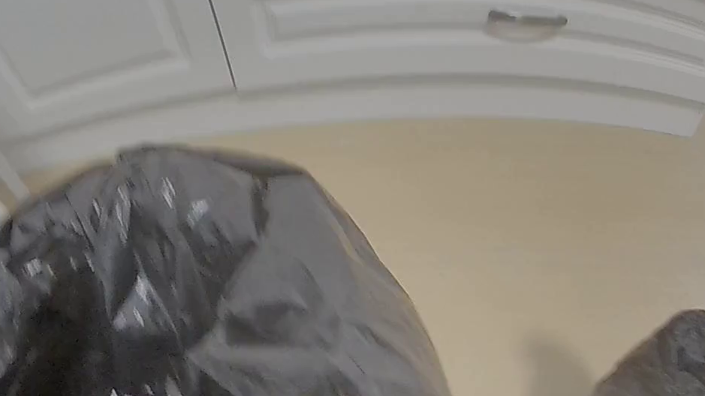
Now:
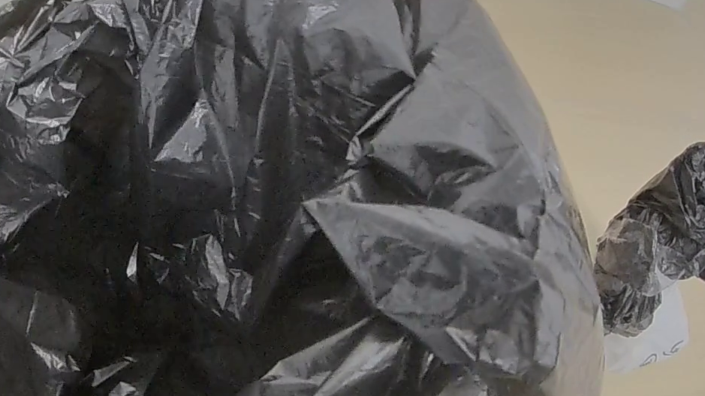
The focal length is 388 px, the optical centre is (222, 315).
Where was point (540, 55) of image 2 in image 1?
[547, 206]
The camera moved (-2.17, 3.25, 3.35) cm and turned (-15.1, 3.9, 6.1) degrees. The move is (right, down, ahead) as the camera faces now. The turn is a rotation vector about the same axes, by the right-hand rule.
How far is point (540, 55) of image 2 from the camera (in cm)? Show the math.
In image 1: (547, 206)
Lens distortion: too large to triangulate
Depth ≈ 32.6 cm
